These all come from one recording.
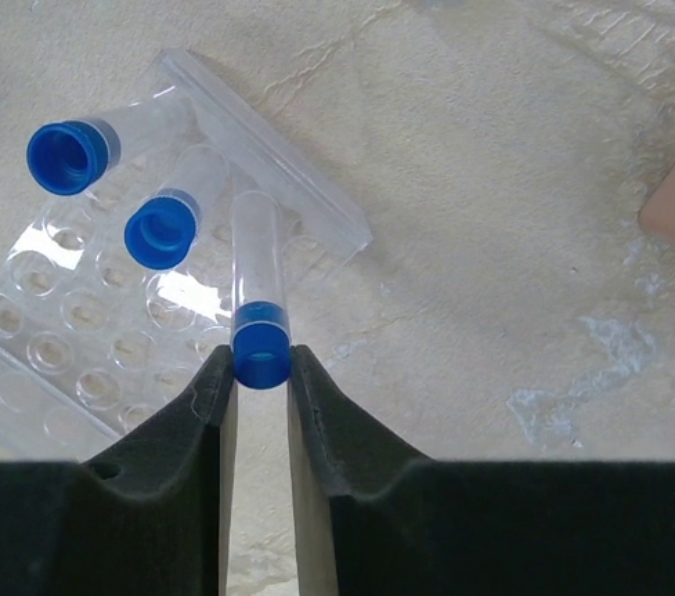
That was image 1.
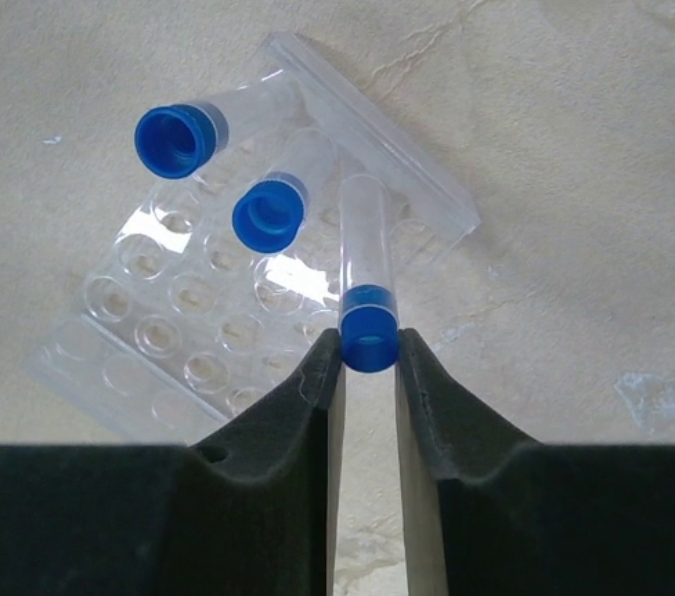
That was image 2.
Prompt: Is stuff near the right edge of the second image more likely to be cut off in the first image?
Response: no

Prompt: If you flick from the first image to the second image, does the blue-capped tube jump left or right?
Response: right

